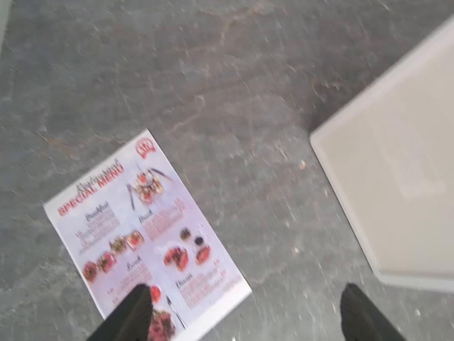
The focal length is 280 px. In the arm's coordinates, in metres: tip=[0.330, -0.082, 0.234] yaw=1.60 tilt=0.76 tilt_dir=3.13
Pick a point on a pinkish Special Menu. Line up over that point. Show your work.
Pinkish Special Menu: at (128, 219)
Spot straight below the gripper: (233, 251)
Offset right in the picture ≈ -0.119 m
Offset up in the picture ≈ 0.032 m
Picture right, in the arm's axes = (cos(yaw), sin(yaw)) = (cos(1.60), sin(1.60)) = (-0.029, 1.000)
Picture up, in the arm's axes = (-sin(yaw), cos(yaw)) = (-1.000, -0.029)
Move = offset right * picture right + offset up * picture up = -0.119 * (-0.029, 1.000) + 0.032 * (-1.000, -0.029) = (-0.029, -0.120) m
Goal = tip + move = (0.330, -0.082) + (-0.029, -0.120) = (0.301, -0.202) m
Length of the move = sqrt((-0.029)^2 + (-0.120)^2) = 0.123 m
Already lined up (within 0.02 m)? 0.123 >= 0.02, so no
